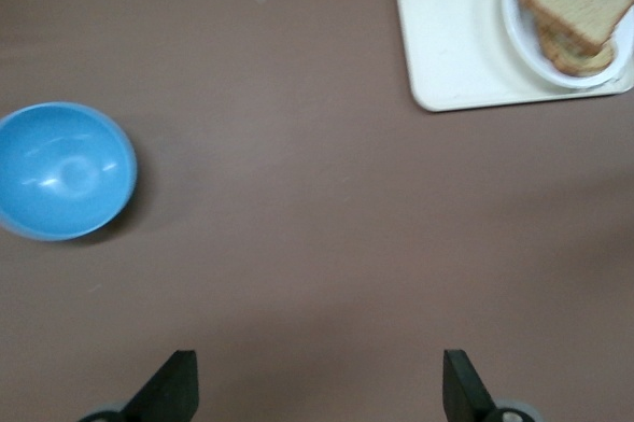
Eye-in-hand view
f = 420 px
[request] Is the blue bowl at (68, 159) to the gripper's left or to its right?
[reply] The answer is left.
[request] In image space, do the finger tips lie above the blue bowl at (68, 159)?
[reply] No.
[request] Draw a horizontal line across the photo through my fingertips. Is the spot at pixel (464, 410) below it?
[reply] Yes.
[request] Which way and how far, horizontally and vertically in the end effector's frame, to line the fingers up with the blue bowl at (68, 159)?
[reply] It's 11.4 in to the left and 3.2 in up in the gripper's frame.
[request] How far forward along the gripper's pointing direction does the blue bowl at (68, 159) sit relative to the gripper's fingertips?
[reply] Approximately 11.3 in.
